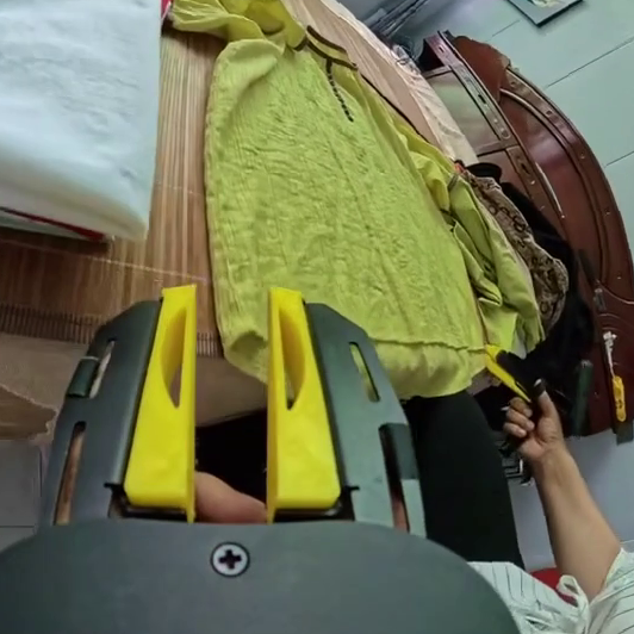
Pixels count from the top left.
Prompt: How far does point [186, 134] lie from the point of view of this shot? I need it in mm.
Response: The camera is 284 mm from point [186, 134].

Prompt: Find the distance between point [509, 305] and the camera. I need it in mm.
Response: Its depth is about 982 mm.

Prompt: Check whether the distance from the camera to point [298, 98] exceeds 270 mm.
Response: Yes

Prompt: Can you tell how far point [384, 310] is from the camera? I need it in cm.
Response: Depth: 44.1 cm.

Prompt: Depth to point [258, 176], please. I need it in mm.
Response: 337 mm.

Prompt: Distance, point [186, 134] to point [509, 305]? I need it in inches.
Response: Somewhere around 40.2 in.

